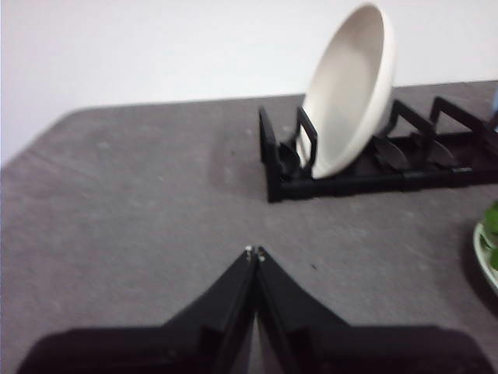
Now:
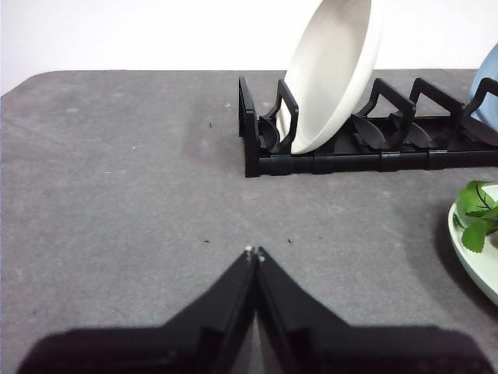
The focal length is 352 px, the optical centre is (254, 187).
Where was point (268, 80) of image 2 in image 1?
[287, 105]
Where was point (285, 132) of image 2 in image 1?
[305, 157]
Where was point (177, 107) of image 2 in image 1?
[201, 137]
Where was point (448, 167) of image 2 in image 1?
[473, 185]
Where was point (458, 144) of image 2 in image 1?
[483, 160]
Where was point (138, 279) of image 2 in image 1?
[167, 308]
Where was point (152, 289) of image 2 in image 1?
hidden
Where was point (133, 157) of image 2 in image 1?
[160, 188]
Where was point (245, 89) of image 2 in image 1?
[264, 119]
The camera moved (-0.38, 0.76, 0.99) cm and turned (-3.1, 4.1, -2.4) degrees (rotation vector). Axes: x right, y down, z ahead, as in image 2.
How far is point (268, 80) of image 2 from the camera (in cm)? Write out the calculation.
Match in image 1: (287, 105)
Lens distortion: small
With the camera's turn undone = (287, 105) rotated by (3.1, -4.1, 2.4) degrees = (266, 86)
Parallax in y = 86 − 80 = 6 px, too small to triangulate
Depth by eye ≈ 68.3 cm
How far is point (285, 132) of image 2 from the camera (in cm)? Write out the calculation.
Match in image 1: (305, 157)
Lens distortion: small
With the camera's turn undone = (305, 157) rotated by (3.1, -4.1, 2.4) degrees = (281, 140)
Parallax in y = 140 − 132 = 8 px, too small to triangulate
Depth by eye ≈ 44.2 cm
